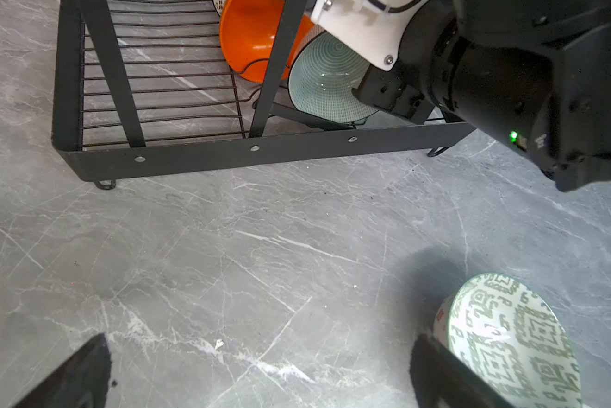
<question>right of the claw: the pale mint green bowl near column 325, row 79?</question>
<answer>Yes.</answer>
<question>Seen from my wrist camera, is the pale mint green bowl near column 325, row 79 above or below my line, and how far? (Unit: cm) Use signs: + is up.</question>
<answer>3.2</answer>
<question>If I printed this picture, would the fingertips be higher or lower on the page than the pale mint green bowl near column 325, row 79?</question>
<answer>Lower.</answer>
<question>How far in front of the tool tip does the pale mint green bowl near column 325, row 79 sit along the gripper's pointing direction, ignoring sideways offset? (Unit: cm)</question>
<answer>22.8</answer>
